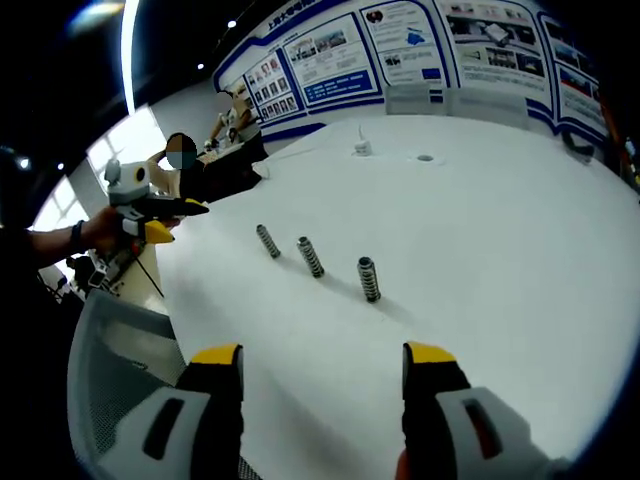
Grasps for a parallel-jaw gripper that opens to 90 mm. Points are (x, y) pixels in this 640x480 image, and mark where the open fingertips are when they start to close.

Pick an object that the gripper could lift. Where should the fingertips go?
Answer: [[354, 275], [388, 285]]

